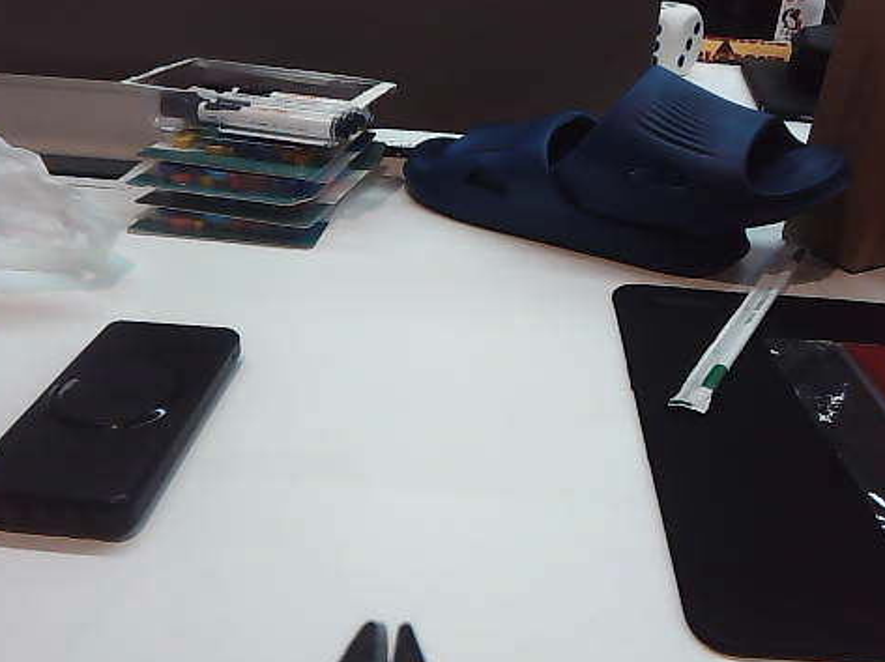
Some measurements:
Quick question, how long is the dark blue rubbery slipper at <633, 167>?

13.9 centimetres

Camera-to-dark blue rubbery slipper at <633, 167> range?

55.7 centimetres

